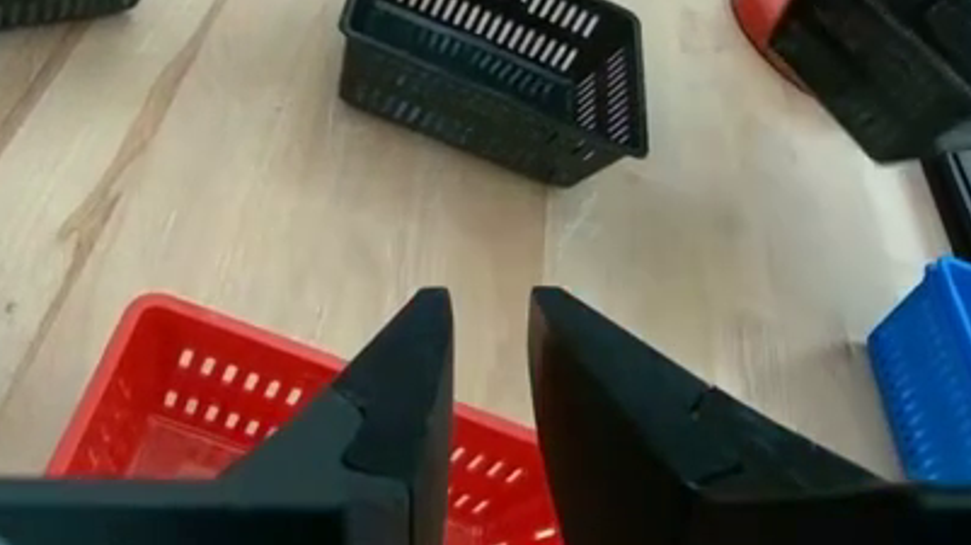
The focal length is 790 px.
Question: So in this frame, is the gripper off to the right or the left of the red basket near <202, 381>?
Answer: right

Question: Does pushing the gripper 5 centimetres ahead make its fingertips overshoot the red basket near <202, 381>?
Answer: No.

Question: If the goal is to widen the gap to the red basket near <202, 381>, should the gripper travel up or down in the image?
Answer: up

